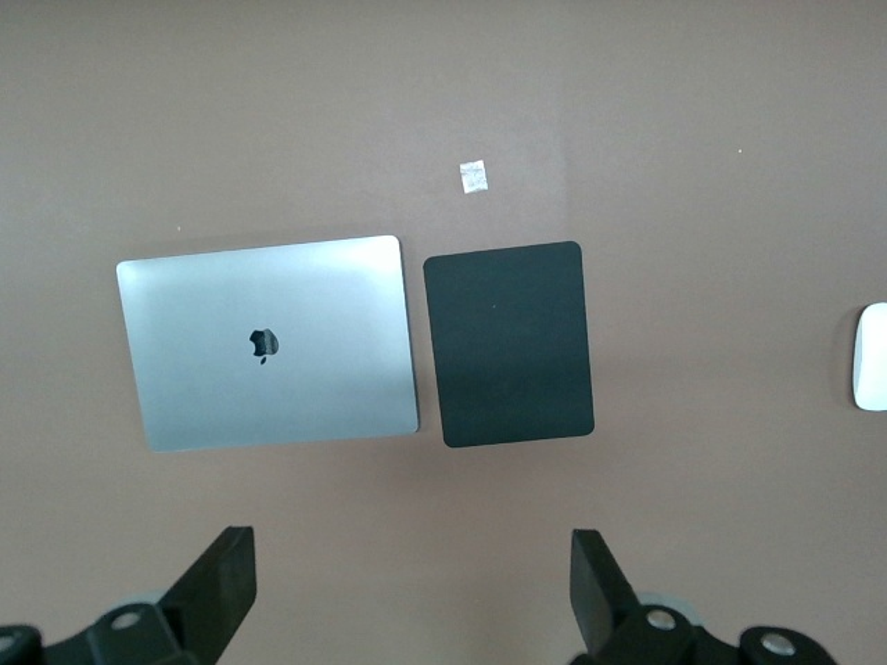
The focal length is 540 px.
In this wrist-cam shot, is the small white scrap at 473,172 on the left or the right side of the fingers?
right
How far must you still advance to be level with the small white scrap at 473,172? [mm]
394 mm
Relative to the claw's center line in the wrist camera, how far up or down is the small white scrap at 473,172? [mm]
up: 195 mm
